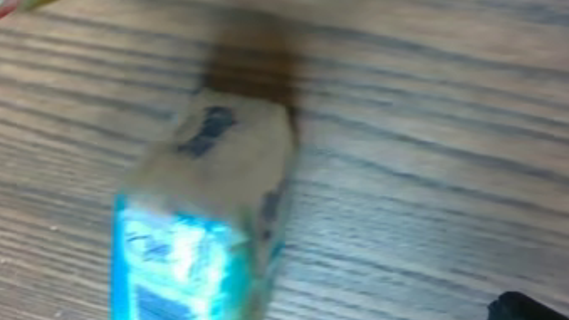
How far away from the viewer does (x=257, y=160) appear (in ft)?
0.355

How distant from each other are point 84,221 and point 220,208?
0.089 meters

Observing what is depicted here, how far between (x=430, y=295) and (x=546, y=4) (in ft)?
0.264

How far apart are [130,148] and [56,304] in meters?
0.072

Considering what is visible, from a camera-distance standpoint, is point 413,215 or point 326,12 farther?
point 413,215

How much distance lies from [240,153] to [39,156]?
7.9 centimetres

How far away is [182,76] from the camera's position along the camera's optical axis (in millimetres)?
135

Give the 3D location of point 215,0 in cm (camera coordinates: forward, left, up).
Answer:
(12.4, 1.6, 3.7)

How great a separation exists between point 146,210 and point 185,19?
0.184 ft

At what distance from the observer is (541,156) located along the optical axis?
13.0cm

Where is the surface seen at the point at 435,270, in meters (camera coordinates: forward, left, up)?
(0.150, -0.039, -0.029)

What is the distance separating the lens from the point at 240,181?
0.099 metres

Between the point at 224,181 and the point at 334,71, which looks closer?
the point at 224,181

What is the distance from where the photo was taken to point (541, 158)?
131 millimetres

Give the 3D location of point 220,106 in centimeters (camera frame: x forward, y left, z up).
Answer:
(12.4, 1.5, 1.2)

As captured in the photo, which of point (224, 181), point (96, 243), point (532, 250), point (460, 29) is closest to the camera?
point (224, 181)

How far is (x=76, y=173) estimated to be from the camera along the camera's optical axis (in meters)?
0.155

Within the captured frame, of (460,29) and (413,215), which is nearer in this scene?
(460,29)

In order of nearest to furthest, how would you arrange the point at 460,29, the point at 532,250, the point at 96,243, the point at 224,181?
1. the point at 224,181
2. the point at 460,29
3. the point at 532,250
4. the point at 96,243

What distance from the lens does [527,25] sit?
0.117 m

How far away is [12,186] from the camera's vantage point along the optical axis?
0.161 m

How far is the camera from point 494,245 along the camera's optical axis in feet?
0.471

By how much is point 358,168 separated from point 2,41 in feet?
0.328
